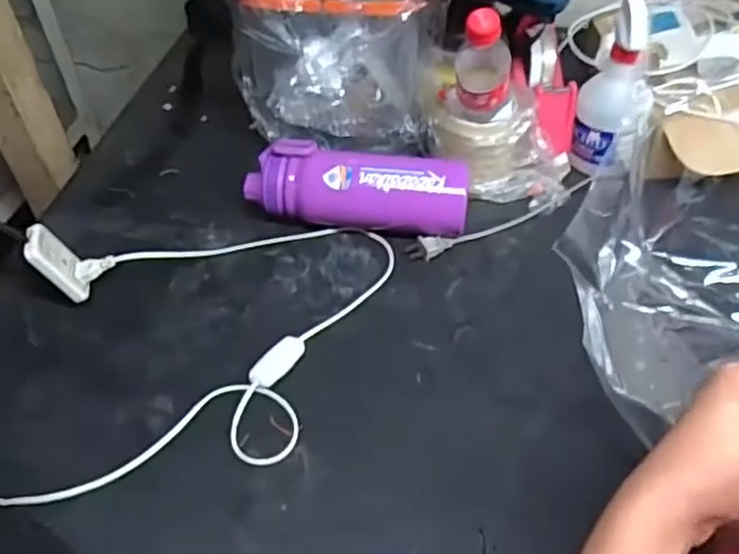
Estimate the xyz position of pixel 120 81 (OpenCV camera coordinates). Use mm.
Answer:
(-507, -400, 1363)

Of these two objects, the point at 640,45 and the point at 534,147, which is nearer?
the point at 640,45

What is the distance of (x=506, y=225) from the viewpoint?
2.447 ft

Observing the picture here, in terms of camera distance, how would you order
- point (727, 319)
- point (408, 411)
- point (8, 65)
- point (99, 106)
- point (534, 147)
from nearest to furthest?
point (408, 411) < point (727, 319) < point (534, 147) < point (8, 65) < point (99, 106)

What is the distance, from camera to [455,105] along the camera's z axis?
2.286ft

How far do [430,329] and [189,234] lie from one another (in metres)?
0.284

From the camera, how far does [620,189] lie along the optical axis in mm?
651

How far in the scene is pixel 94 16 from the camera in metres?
1.269

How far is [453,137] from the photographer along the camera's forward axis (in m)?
0.705

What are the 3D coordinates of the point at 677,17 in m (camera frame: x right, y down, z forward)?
(0.367, -0.310, 0.803)

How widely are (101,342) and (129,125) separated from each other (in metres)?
0.357

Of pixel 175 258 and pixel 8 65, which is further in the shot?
pixel 8 65

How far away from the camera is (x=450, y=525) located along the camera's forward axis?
0.509 m

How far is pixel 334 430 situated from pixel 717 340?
1.180 feet

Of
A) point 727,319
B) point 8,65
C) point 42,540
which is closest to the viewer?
point 42,540

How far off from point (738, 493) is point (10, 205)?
1261 millimetres

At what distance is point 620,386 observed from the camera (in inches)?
21.83

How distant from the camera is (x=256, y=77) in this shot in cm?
77.8

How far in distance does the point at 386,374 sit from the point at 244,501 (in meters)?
0.163

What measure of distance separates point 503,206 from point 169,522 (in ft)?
1.524

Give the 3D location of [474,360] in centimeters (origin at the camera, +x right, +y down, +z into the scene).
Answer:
(9.5, 7.6, 60.9)

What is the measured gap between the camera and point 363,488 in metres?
0.531
